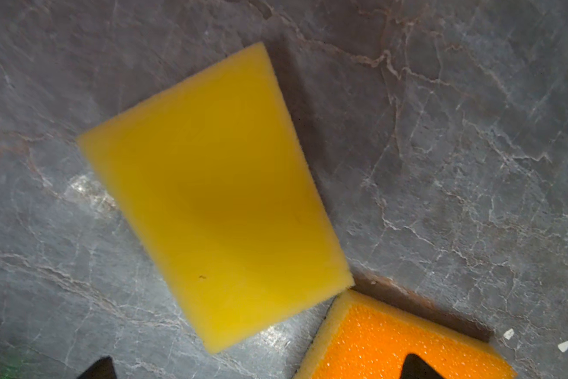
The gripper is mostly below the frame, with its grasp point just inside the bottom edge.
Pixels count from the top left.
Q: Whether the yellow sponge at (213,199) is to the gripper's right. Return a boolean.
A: false
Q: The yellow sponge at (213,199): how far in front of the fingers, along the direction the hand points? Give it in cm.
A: 3.7 centimeters
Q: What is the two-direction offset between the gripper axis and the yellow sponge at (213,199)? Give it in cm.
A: left: 1.5 centimeters, up: 4.1 centimeters
